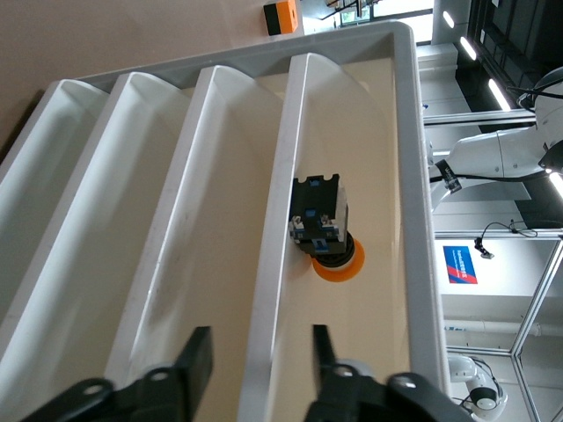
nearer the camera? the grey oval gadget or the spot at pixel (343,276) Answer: can't see any grey oval gadget
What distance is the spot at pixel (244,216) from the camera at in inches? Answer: 9.2
